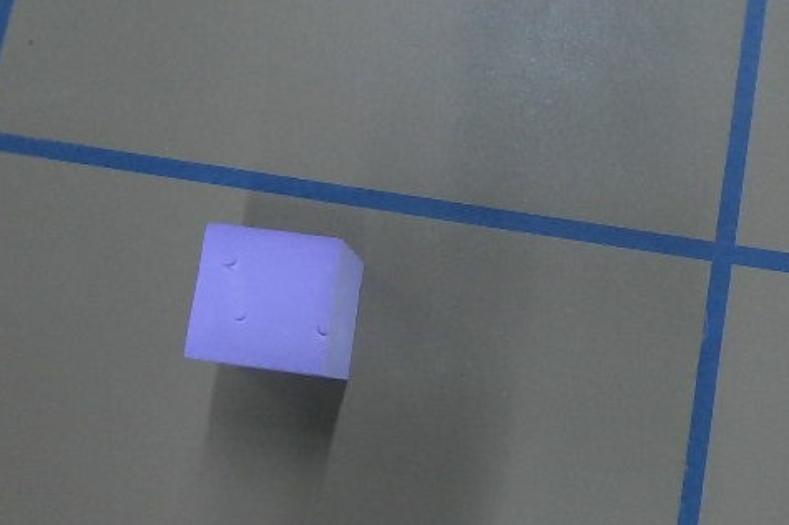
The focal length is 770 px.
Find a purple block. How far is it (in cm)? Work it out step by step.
Pixel: (278, 293)
Edges: (266, 367), (284, 232)
Span in pixels = √((284 - 266)² + (367 - 232)²) = 136 px
Physical span ≈ 5.9 cm
Depth = focal length · physical span / span in pixels = 770 · 5.9 / 136 = 33.4 cm
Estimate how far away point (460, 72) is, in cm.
40.7
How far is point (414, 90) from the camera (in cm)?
40.7
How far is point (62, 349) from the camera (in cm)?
39.5
